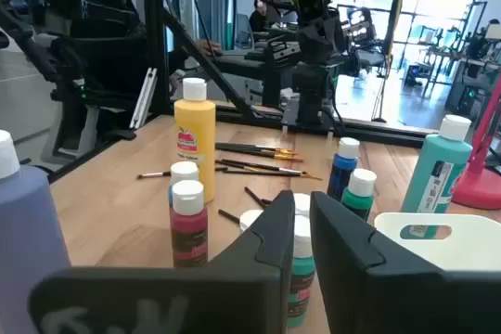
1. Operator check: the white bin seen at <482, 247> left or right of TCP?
My answer: right.
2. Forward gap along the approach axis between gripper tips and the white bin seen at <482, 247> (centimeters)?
About 16.6 cm.
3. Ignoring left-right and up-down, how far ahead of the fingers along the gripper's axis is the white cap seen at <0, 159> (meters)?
Estimated 0.063 m.
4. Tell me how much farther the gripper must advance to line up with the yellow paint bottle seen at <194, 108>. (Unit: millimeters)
The yellow paint bottle seen at <194, 108>: 257 mm.
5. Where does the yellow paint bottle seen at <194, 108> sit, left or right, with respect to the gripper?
Left for the yellow paint bottle seen at <194, 108>.
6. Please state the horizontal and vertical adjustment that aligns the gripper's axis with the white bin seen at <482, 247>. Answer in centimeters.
You'd move 20.2 cm to the right and 13.0 cm down.
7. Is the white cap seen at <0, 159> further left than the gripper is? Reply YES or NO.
YES
